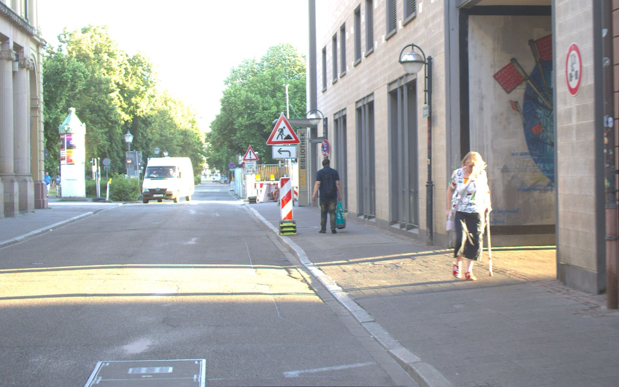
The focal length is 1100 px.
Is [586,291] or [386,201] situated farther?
[386,201]

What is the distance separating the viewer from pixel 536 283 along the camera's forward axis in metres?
13.7

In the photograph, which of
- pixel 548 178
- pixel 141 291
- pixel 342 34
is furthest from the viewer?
pixel 342 34

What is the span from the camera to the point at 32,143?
42271 mm

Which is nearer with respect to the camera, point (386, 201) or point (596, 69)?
point (596, 69)

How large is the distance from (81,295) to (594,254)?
6.34 metres

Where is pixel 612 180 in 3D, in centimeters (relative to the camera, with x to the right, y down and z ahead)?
(323, -9, 1170)

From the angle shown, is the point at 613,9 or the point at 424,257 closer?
the point at 613,9

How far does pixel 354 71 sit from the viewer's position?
3398 cm

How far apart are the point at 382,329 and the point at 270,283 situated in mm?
4865

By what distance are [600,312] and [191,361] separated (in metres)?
4.22

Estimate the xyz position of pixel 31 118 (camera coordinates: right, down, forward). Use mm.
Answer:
(-10580, -2719, 42270)

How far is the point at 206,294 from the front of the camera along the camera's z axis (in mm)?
14221

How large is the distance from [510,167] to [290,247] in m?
5.99

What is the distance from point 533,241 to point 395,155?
7371 mm

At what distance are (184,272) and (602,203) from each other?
7.65 meters

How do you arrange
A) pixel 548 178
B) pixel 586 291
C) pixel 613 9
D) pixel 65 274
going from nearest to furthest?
pixel 613 9 → pixel 586 291 → pixel 65 274 → pixel 548 178

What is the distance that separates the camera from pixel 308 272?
58.3 ft

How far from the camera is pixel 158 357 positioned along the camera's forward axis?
30.5ft

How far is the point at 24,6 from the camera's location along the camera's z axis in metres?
41.8

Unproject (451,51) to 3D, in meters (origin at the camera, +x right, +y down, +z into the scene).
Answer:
(2.57, -2.45, 19.69)

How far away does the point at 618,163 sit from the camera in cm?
1072

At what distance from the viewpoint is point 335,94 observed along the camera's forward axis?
4057cm
